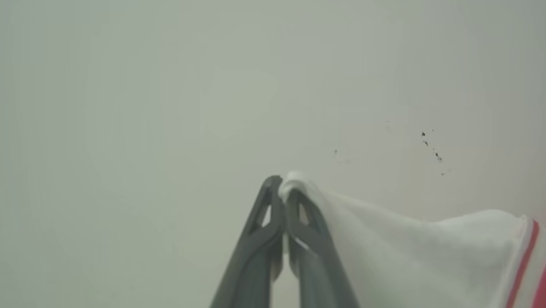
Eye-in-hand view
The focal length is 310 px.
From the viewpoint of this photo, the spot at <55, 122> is 35.1cm away.
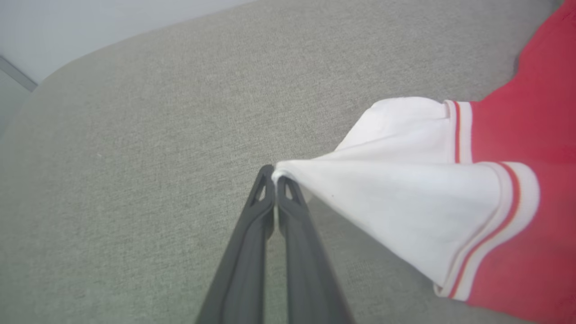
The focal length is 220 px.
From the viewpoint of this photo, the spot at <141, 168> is 17.9cm away.
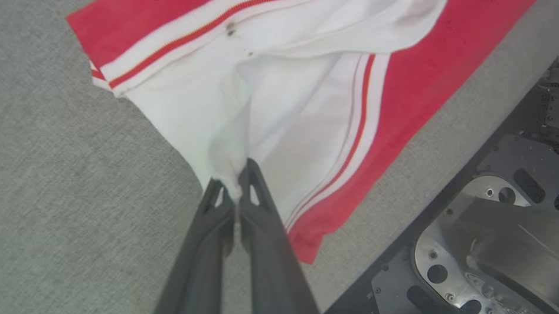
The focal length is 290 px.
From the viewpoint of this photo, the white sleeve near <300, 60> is 16.0cm away.
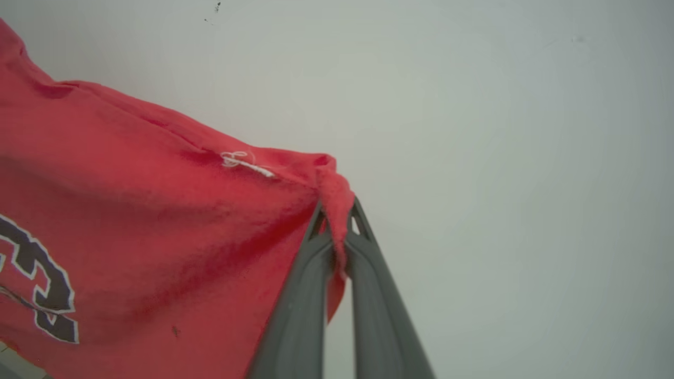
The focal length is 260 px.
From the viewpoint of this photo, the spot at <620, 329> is 29.8cm away.
